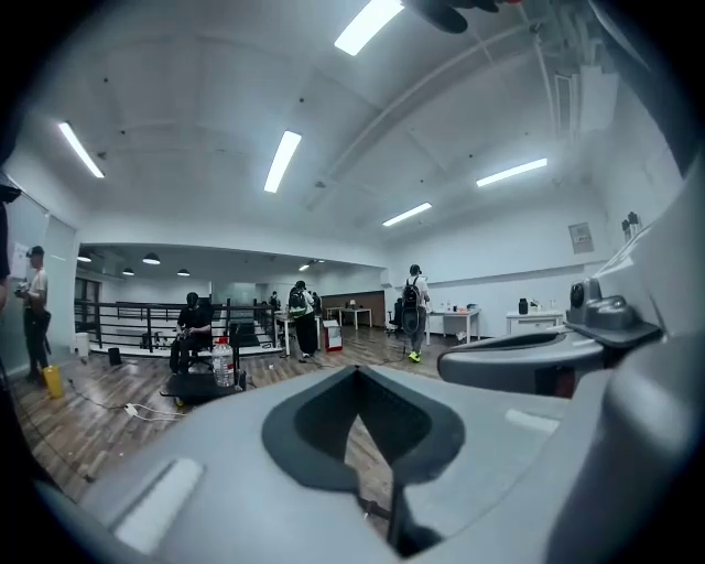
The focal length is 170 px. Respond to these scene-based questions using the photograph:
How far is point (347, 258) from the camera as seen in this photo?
452.6 cm

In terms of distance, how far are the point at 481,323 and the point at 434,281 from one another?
5.164 ft

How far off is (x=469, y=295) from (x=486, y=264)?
820mm

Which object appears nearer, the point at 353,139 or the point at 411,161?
the point at 353,139

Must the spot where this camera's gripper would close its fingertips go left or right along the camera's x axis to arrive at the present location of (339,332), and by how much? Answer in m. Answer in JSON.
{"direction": "left", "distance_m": 0.327}

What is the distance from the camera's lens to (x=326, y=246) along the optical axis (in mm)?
4187

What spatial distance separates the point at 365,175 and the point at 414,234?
2.380m

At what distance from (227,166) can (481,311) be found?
6220mm

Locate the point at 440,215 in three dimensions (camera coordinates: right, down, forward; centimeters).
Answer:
(226.0, -180.8, 390.8)

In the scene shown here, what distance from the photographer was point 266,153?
7.434 ft

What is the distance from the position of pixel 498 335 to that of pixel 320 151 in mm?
5163

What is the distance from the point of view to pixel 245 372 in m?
1.759

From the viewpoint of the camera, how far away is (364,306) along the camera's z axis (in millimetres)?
6589

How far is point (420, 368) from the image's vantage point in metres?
2.292

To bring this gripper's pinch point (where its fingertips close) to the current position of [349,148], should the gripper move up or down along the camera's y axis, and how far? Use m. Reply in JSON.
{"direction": "up", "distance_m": 2.250}

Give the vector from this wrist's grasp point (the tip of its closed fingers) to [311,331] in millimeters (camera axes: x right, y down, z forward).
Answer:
(-815, 835, 2896)

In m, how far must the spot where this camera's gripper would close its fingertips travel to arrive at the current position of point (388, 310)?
5.483

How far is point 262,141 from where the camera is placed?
2.017 meters

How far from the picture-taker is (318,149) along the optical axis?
2373mm

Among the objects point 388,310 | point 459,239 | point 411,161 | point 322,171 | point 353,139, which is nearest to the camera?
point 353,139

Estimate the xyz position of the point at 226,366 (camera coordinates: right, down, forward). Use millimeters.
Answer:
(-1352, 875, 1397)

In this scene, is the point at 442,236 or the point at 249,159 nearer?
the point at 249,159

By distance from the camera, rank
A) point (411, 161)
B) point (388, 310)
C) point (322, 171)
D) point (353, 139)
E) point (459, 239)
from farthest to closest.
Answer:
point (388, 310), point (459, 239), point (322, 171), point (411, 161), point (353, 139)

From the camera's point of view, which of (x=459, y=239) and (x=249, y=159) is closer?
(x=249, y=159)

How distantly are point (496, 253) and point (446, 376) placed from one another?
13.799 ft

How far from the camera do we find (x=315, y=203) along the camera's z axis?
3615mm

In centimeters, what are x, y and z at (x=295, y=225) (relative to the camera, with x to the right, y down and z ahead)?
(-139.9, -140.9, 373.9)
